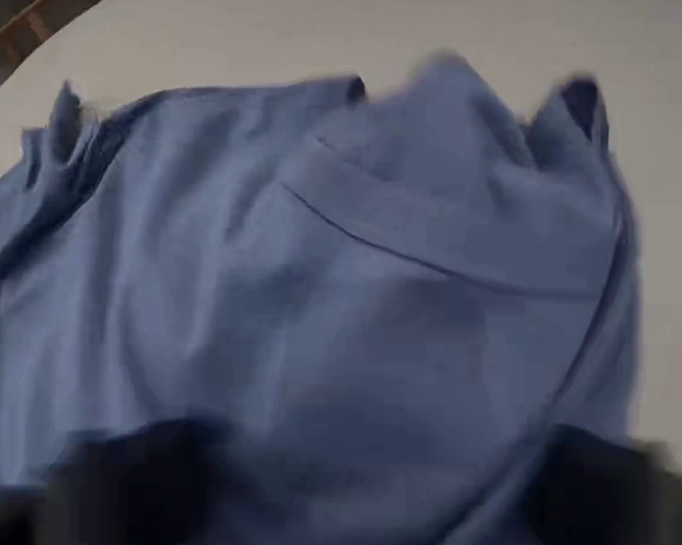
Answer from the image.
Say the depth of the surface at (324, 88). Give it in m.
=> The surface at (324, 88) sits about 0.192m away.
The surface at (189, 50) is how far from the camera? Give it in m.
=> 0.231m from the camera.
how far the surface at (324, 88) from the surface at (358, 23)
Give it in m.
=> Around 0.068m.
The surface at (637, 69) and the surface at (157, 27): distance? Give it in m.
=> It comes to 0.437m.
